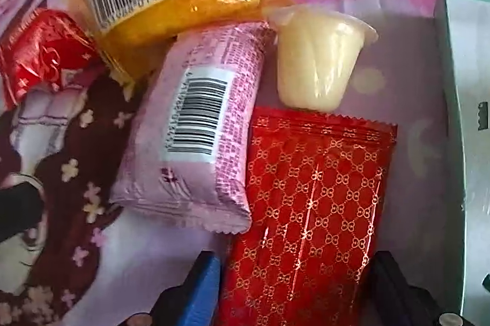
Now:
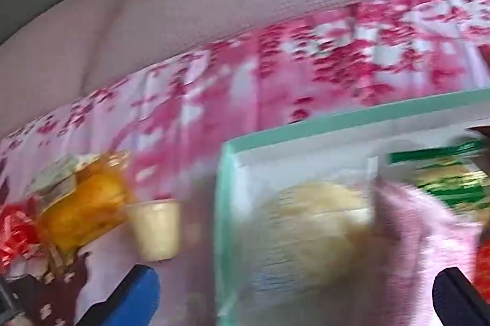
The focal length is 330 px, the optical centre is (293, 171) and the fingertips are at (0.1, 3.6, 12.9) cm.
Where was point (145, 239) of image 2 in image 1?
[304, 65]
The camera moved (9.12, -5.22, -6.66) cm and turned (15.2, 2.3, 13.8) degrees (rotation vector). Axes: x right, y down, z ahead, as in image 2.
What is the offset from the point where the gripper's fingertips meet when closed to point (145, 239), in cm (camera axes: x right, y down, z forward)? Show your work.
Same point in image 1: (304, 65)
Lens distortion: too large to triangulate
Depth: about 19.6 cm
Right of the camera: about -9.6 cm
Down from the camera: about 4.4 cm
Offset = (right, down, depth) - fingertips = (-9.6, 4.4, 19.6) - (0.1, 3.6, 12.9) = (-9.7, 0.8, 6.7) cm
Between the fingers? no
